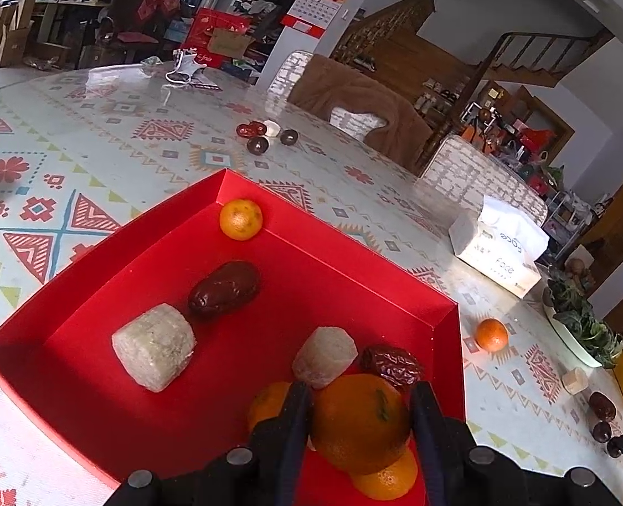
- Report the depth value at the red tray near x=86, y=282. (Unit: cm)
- Around 16.1 centimeters
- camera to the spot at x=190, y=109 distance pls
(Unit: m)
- Around 0.469 meters
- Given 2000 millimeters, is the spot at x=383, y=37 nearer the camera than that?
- Nope
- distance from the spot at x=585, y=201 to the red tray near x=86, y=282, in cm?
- Around 488.7 centimeters
